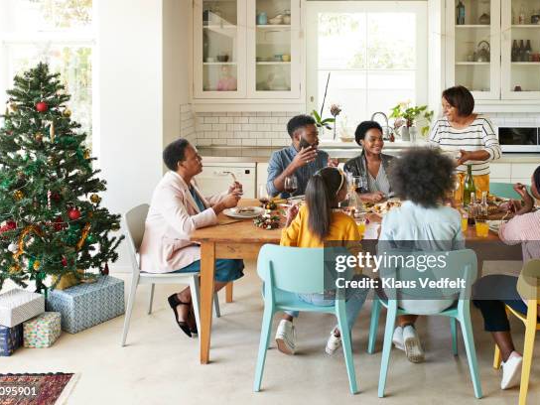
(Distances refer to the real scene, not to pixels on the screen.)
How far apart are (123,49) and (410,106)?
9.19 feet

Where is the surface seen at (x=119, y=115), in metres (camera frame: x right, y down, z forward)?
(-1.13, -0.65, 5.64)

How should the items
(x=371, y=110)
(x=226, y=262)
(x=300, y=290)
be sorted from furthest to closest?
(x=371, y=110) > (x=226, y=262) > (x=300, y=290)

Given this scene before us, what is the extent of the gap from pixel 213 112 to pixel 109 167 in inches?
58.6

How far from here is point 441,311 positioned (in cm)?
354

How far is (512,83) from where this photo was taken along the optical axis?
21.7 feet

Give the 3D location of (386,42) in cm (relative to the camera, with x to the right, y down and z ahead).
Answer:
(109, -149, 698)

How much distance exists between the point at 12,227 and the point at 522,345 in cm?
304

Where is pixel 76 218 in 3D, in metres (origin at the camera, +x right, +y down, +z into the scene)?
(-1.18, 0.10, 4.59)

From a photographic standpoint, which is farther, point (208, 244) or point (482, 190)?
point (482, 190)

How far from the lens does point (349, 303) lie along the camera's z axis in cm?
387

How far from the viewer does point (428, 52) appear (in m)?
6.96

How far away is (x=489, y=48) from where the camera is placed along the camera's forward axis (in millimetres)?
6561

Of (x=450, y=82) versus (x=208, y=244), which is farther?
(x=450, y=82)

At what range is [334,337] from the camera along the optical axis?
4.04 metres

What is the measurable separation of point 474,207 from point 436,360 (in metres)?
0.85

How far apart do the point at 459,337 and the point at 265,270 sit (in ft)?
5.10

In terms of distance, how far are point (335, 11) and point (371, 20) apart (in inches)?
13.9

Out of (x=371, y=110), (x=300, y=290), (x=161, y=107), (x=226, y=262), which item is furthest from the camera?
(x=371, y=110)

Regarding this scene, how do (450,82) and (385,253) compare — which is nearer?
(385,253)

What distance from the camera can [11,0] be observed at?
5.92 metres

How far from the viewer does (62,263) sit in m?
4.50

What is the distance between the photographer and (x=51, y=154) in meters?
4.54
